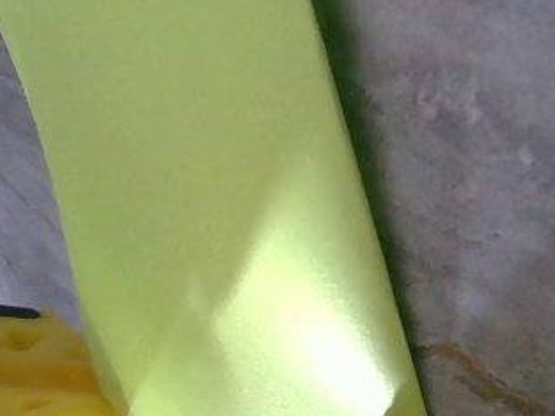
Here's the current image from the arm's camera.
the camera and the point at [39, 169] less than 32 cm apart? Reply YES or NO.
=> YES
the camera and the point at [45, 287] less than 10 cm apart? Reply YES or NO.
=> NO
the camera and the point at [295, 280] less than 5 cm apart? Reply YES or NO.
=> NO
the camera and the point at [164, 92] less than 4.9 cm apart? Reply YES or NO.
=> NO
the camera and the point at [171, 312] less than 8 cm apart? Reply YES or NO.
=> NO
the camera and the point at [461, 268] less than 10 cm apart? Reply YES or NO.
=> YES
